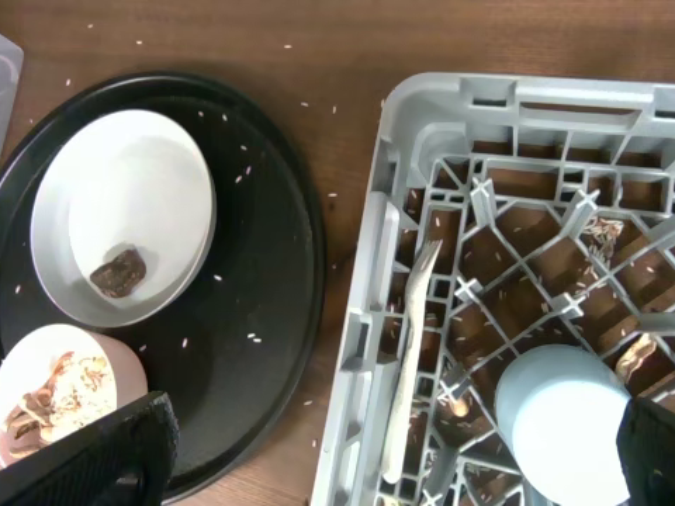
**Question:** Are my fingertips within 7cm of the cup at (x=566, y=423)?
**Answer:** no

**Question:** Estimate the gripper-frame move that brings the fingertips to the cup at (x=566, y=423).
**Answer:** right 7.7cm; down 8.1cm; forward 7.9cm

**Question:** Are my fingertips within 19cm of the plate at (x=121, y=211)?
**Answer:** no

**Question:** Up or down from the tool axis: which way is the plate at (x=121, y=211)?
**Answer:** down

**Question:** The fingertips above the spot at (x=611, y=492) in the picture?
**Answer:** yes

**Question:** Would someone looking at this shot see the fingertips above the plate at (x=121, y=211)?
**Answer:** no

